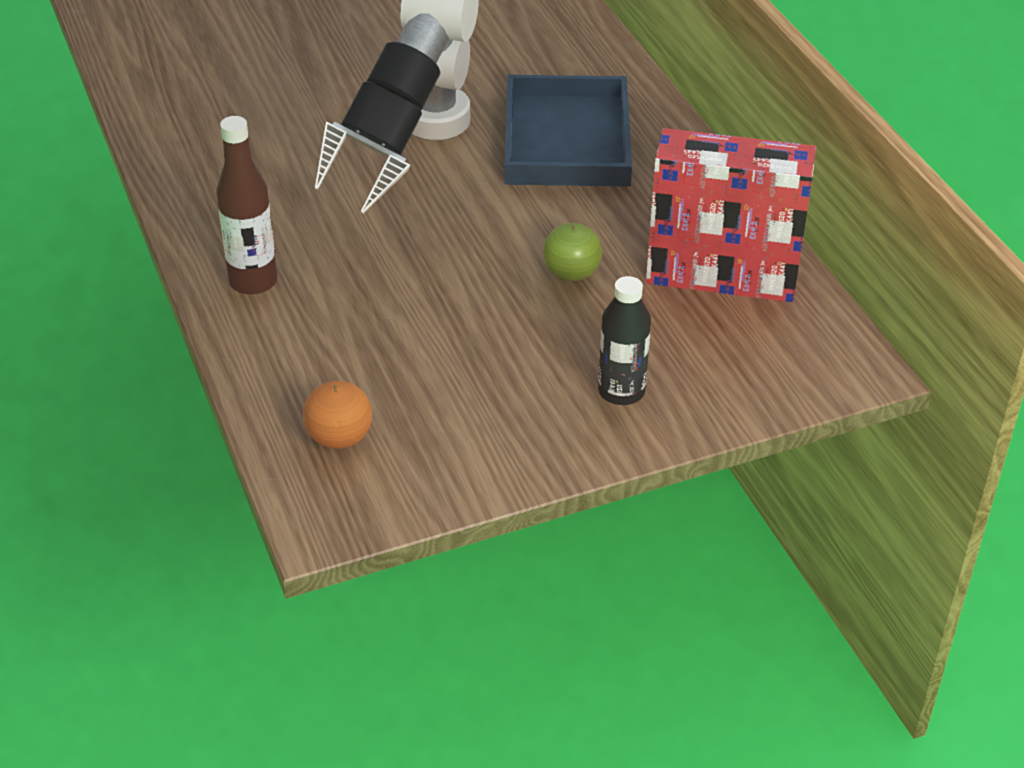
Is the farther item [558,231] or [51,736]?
[51,736]

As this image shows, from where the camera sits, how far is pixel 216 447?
294.7cm

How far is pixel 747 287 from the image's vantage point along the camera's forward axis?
2.108 m

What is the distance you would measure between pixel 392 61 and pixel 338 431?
46.8cm

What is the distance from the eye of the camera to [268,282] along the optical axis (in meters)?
2.115

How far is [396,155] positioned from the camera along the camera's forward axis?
2.063m

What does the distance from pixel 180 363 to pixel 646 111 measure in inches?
43.28

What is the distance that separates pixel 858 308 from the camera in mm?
2104

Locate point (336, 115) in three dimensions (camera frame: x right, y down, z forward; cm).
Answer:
(-24.3, -37.2, 239.5)

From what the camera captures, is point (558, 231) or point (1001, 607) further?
point (1001, 607)

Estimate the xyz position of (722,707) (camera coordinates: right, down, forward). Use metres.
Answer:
(0.312, 0.479, 2.560)

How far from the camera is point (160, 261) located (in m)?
2.161

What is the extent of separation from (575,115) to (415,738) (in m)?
0.925

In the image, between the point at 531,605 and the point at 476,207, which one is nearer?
the point at 476,207

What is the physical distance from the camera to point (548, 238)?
211.4 cm

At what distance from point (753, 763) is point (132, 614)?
974 millimetres

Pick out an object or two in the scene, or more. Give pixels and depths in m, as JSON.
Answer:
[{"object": "box", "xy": [729, 214], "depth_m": 2.038}, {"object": "bottle", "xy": [624, 345], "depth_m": 1.915}]

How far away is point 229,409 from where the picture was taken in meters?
1.969
